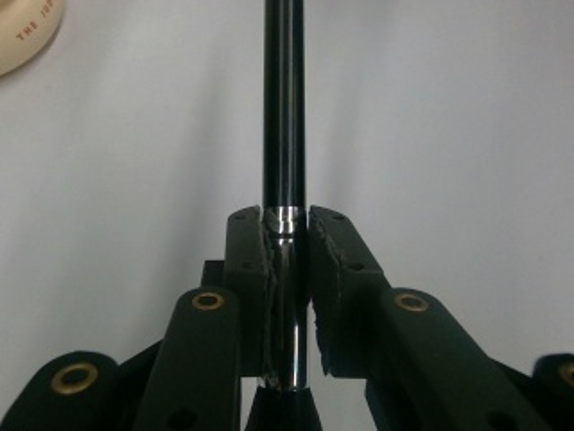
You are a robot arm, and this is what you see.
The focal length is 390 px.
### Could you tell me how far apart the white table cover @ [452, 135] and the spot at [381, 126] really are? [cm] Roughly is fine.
Close to 4 cm.

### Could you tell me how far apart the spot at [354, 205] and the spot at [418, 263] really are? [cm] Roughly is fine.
Close to 4 cm.

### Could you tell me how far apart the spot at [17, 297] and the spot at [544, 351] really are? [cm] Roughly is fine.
Close to 23 cm.

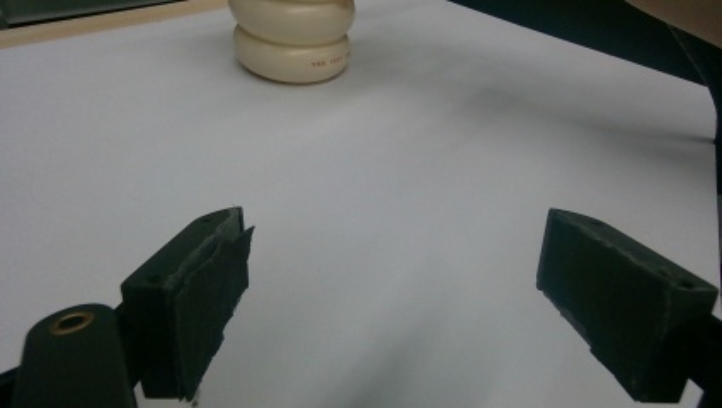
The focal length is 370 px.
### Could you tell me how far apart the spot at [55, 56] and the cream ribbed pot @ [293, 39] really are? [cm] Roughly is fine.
Close to 19 cm.

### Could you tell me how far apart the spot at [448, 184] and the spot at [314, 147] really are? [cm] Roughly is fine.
Close to 10 cm.

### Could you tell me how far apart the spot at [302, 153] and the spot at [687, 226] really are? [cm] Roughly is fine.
Close to 27 cm.

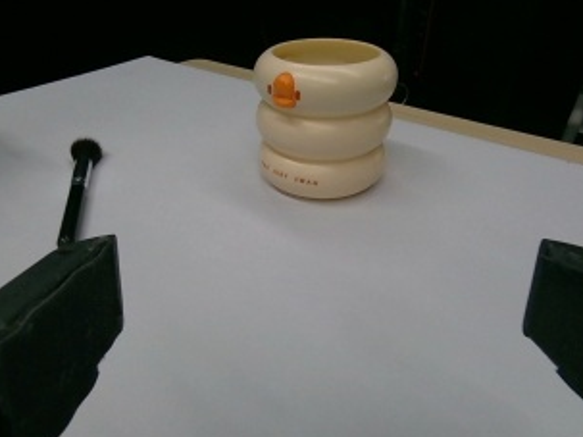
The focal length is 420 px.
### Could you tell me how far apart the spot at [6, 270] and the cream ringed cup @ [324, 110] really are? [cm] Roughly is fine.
Close to 23 cm.

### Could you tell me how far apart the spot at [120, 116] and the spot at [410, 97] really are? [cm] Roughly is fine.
Close to 147 cm.

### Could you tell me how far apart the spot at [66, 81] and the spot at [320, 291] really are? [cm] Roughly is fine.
Close to 53 cm.

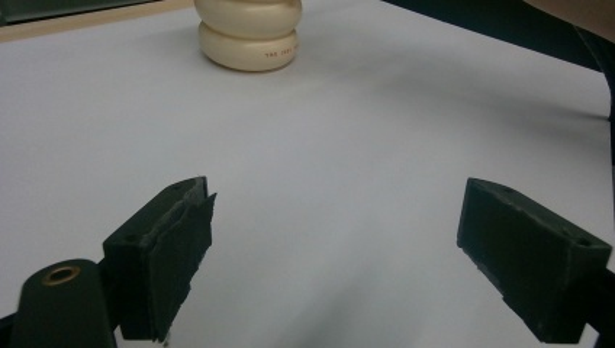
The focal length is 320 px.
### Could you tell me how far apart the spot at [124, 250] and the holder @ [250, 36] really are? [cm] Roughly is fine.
Close to 27 cm.

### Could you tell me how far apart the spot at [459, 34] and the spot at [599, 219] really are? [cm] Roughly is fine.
Close to 36 cm.

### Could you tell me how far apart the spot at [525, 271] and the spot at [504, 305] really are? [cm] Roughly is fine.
Close to 13 cm.

